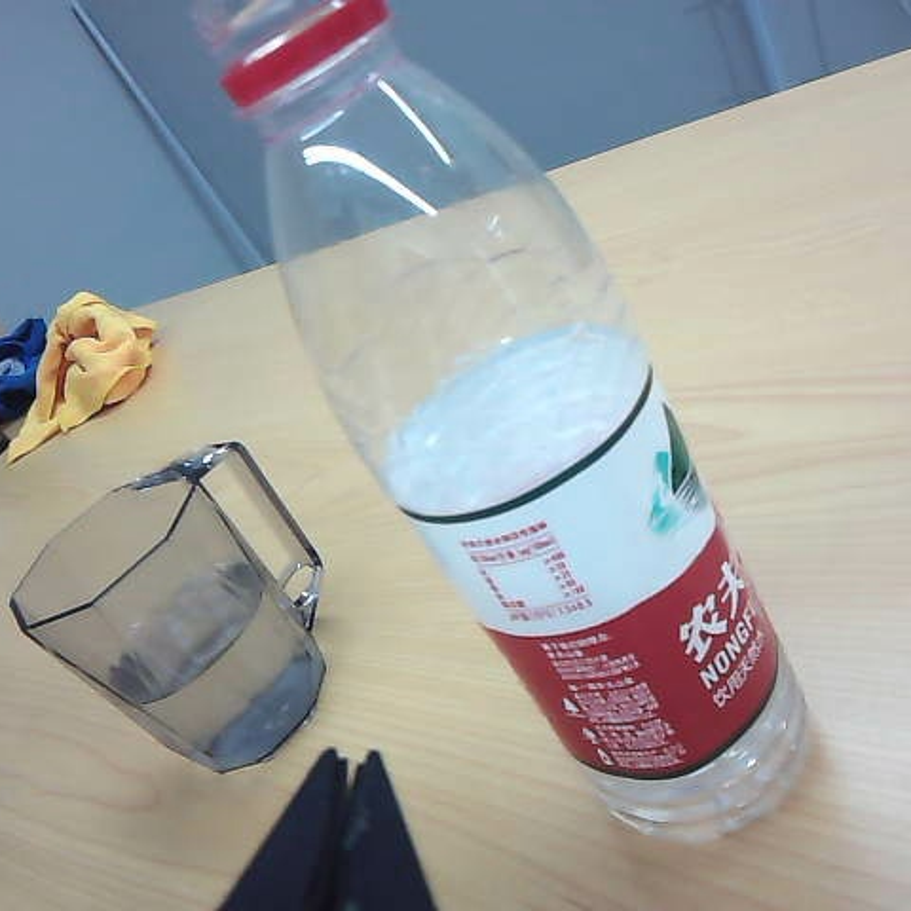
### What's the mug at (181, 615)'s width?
Close to 12.2 cm.

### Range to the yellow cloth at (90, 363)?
Approximately 83.5 cm.

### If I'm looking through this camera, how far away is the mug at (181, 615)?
Roughly 30.0 cm.

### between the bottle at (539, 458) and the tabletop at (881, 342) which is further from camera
I'd go with the tabletop.

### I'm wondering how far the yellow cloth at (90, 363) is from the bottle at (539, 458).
approx 76.6 cm

